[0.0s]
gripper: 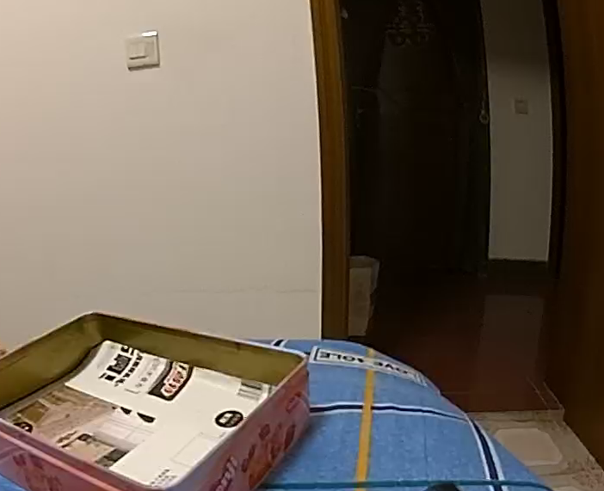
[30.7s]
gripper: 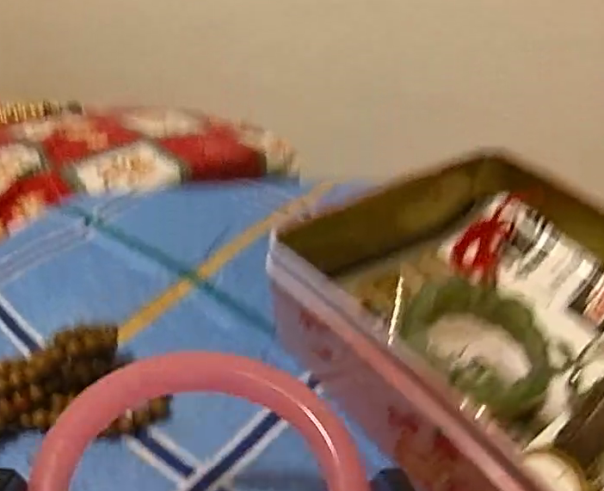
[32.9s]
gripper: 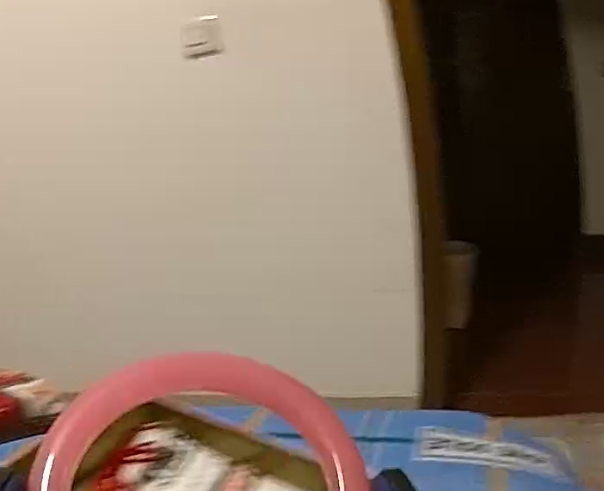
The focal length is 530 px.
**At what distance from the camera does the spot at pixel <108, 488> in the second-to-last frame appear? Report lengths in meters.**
0.15 m

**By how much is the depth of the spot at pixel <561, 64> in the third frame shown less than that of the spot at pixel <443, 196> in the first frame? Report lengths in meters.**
0.47 m

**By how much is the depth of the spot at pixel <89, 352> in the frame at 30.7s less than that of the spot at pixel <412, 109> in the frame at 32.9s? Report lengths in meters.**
0.98 m

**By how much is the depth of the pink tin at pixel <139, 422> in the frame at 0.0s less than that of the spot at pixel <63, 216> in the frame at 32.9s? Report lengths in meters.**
1.00 m

